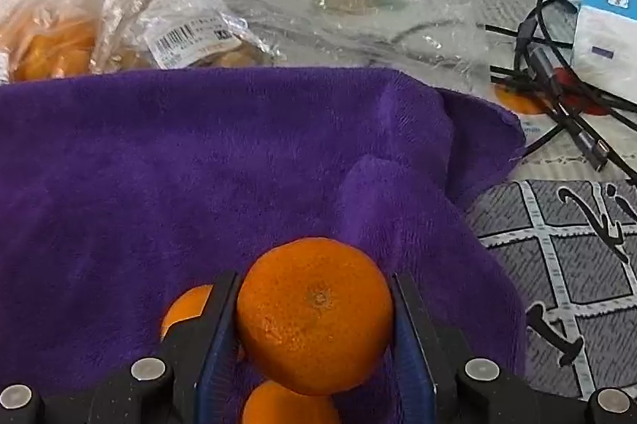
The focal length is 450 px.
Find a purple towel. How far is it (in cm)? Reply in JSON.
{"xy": [60, 212], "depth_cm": 20.9}
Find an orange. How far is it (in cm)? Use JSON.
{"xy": [312, 300], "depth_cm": 9.8}
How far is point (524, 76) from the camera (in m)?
0.259
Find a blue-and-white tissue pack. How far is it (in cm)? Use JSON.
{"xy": [636, 43], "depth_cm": 21.7}
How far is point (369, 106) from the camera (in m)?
0.211
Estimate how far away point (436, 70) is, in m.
0.260
